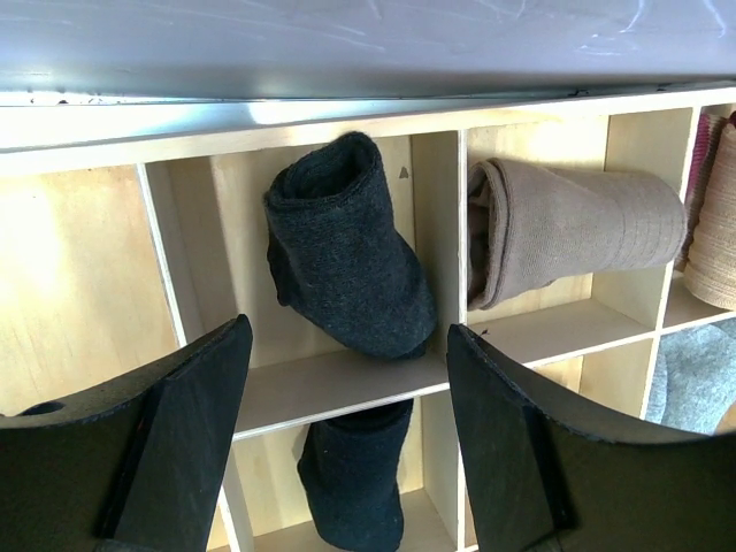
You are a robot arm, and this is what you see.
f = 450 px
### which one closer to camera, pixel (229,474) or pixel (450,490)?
Pixel (229,474)

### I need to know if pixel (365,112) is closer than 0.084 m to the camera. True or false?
False

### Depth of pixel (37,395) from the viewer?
0.194 m

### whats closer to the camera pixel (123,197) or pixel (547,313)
Pixel (123,197)

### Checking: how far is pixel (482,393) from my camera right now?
0.105 m

